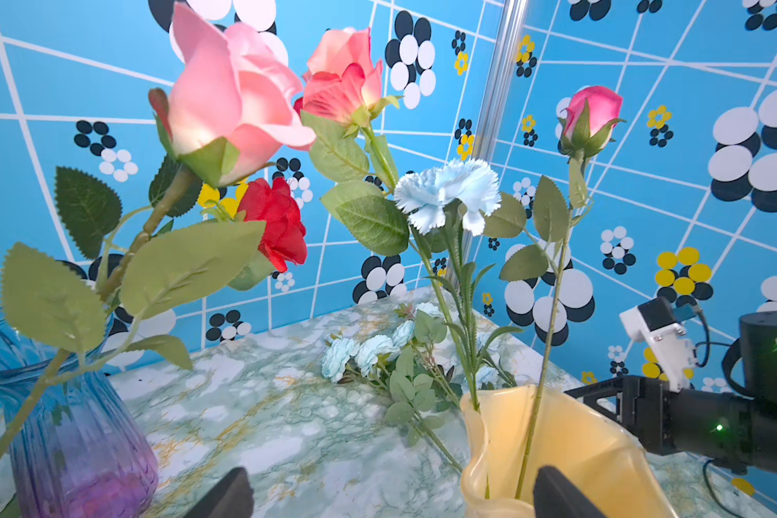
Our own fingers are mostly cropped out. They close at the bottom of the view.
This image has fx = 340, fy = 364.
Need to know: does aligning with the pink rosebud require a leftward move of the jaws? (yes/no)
No
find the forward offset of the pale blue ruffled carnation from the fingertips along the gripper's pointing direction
6.4 inches
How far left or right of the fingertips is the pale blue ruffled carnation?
Right 1.6 inches
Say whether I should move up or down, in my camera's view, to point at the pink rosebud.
Up
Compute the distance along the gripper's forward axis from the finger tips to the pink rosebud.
11.4 inches
